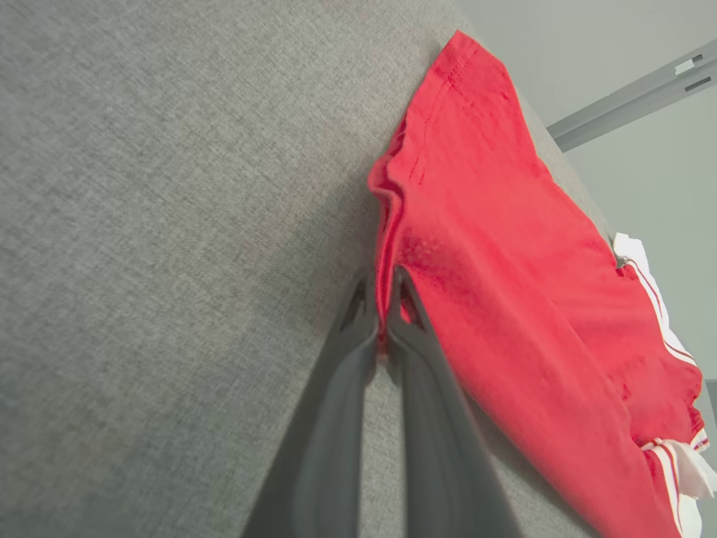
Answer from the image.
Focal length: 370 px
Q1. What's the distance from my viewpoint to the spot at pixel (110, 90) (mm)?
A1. 106 mm.

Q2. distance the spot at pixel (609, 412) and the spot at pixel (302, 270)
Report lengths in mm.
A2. 191 mm.

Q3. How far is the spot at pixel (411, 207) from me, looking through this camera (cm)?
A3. 14.1 cm.

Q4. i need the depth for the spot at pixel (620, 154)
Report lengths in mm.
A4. 656 mm.

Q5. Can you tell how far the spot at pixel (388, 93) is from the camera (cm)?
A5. 18.2 cm.

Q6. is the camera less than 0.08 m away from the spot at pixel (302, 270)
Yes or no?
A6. No.

